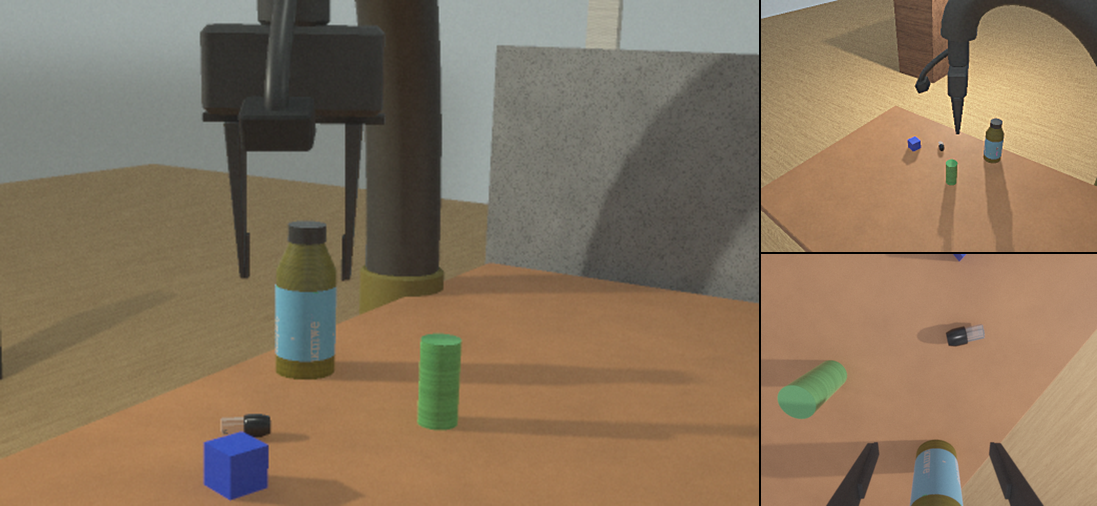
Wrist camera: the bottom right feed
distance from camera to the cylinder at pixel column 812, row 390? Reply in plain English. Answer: Looking through the camera, the cylinder at pixel column 812, row 390 is about 159 mm away.
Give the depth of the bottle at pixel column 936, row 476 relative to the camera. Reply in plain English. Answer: The camera is separated from the bottle at pixel column 936, row 476 by 194 mm.
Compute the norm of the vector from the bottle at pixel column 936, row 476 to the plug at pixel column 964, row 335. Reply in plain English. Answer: The segment joining the bottle at pixel column 936, row 476 and the plug at pixel column 964, row 335 has a length of 127 mm.
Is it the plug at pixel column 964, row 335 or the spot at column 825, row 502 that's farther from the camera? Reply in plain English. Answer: Between the spot at column 825, row 502 and the plug at pixel column 964, row 335, the one that lies farther from the camera is the spot at column 825, row 502.
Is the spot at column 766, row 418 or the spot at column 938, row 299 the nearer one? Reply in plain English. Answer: Of the spot at column 766, row 418 and the spot at column 938, row 299, the one in front from the camera's view is the spot at column 938, row 299.
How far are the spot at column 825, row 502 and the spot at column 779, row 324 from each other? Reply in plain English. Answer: The distance separating the spot at column 825, row 502 and the spot at column 779, row 324 is roughly 232 mm.
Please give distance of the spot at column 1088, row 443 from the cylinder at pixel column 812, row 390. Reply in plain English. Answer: The actual distance between the spot at column 1088, row 443 and the cylinder at pixel column 812, row 390 is close to 1212 mm.
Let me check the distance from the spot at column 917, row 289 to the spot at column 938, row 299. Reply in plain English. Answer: Going straight from the spot at column 917, row 289 to the spot at column 938, row 299 covers 19 mm.
